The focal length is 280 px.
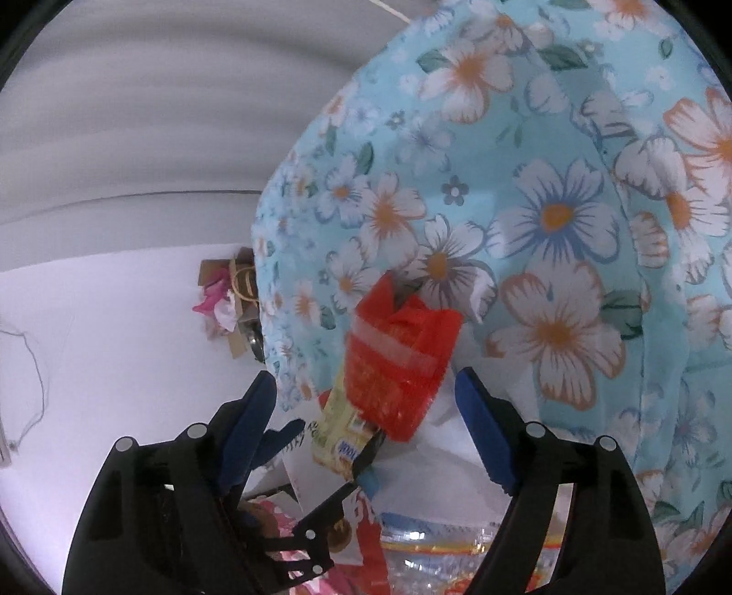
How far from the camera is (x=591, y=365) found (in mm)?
95

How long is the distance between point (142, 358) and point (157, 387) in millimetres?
186

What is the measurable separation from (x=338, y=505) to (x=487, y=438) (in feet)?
0.405

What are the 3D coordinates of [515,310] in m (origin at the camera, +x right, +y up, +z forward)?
(0.077, -0.004, 0.127)

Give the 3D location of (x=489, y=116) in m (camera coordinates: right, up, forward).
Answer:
(0.070, 0.102, 0.118)

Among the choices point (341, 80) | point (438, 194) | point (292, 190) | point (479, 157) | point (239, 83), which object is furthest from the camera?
point (341, 80)

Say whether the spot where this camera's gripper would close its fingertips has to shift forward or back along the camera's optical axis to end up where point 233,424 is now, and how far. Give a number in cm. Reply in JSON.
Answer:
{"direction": "back", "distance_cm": 5.5}

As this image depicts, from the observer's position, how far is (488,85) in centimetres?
11.1

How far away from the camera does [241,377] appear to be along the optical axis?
1546mm

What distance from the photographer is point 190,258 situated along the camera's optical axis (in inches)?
43.32

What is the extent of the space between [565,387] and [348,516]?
0.576 feet

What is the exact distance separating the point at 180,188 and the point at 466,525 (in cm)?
138.5

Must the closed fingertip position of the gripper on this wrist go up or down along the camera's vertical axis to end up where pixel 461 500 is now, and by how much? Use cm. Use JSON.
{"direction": "down", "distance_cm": 5.5}

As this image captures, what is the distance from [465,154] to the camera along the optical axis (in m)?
0.136

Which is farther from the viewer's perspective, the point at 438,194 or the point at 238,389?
the point at 238,389

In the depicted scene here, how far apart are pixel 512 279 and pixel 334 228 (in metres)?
0.163

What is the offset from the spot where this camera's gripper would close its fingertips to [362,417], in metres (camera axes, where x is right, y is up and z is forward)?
(-0.001, -0.023, 0.009)

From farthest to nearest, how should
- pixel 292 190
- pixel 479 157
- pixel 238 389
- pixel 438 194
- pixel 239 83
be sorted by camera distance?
pixel 238 389, pixel 239 83, pixel 292 190, pixel 438 194, pixel 479 157

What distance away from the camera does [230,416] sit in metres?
0.077

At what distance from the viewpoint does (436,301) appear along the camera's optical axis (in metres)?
0.167

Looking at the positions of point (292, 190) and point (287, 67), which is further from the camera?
point (287, 67)

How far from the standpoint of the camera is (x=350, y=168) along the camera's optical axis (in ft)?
0.711

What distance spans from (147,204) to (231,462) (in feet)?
4.311

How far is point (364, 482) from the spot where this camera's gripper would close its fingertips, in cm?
7.3

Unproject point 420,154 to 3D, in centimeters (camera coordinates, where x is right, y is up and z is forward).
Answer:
(3.7, 9.5, 16.1)

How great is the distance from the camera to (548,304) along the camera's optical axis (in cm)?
11.3

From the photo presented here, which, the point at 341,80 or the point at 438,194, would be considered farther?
the point at 341,80
